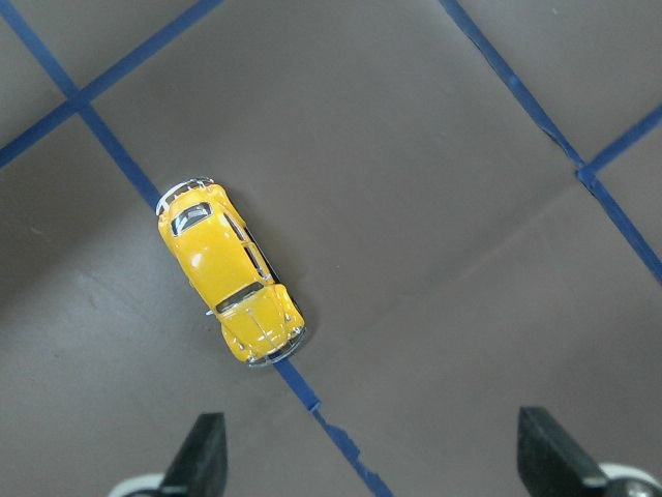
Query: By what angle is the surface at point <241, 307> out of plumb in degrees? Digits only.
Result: 71
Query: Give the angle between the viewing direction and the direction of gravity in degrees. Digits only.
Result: 2
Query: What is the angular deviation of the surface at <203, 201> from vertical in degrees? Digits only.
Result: 46
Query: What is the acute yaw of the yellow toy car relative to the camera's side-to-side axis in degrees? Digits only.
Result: 58
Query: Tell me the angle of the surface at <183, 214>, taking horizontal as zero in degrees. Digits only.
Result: 34
